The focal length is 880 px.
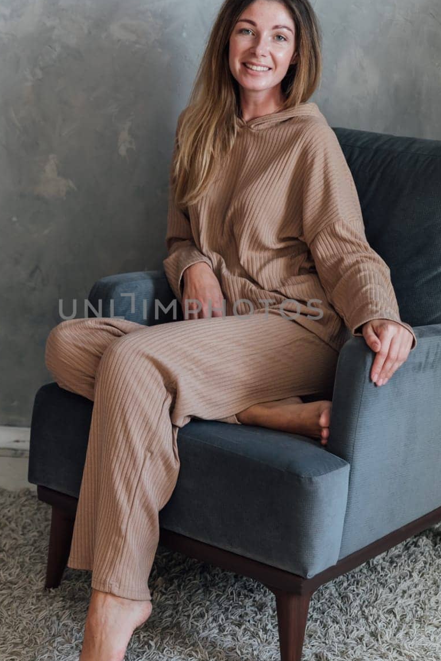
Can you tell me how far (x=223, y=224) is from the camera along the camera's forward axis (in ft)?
6.55

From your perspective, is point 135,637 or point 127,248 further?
point 127,248

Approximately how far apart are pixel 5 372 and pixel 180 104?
92 centimetres

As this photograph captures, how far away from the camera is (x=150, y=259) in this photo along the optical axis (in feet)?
8.18

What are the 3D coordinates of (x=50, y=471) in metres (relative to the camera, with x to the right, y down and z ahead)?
(-0.35, 0.29, 1.82)

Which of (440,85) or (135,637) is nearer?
(135,637)

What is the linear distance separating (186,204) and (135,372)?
0.60m

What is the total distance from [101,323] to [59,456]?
285 millimetres

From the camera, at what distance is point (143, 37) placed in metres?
2.34

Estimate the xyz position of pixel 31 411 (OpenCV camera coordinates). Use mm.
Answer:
(-558, 238, 2591)

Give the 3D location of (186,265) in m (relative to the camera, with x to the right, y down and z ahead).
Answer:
(-0.08, -0.15, 1.98)

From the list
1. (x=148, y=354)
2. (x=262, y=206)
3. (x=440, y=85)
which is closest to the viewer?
(x=148, y=354)

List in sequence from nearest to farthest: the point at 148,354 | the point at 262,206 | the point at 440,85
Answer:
the point at 148,354 → the point at 262,206 → the point at 440,85

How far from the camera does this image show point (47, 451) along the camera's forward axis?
1.82m

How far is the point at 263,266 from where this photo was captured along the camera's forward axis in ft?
6.30

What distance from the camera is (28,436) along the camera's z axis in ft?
8.53

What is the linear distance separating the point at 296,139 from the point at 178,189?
32 centimetres

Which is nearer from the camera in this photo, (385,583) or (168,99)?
(385,583)

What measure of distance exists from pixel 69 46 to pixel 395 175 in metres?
0.98

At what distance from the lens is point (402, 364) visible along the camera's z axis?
5.24 ft

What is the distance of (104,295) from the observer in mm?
1939

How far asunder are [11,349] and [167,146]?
29.3 inches

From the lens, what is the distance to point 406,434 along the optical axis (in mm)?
1661
